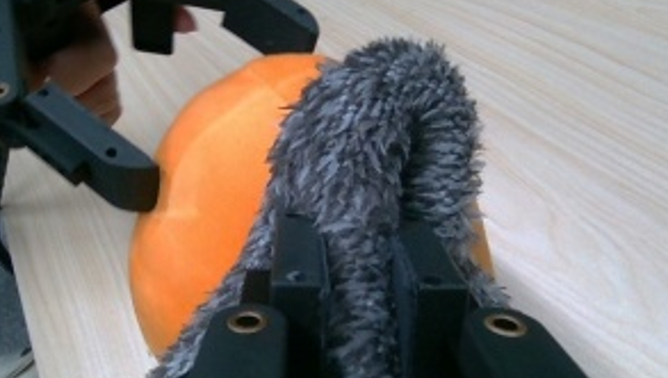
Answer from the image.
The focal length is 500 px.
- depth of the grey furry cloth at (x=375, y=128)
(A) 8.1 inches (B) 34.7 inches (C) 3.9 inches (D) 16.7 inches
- C
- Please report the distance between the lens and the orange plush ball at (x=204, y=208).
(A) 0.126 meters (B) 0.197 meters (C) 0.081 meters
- A
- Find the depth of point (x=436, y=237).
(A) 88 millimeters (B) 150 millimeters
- A
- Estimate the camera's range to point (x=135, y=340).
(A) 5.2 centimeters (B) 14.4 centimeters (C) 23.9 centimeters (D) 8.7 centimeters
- C
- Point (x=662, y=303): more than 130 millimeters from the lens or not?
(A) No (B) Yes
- B
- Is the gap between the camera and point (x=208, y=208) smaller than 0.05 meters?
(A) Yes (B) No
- B
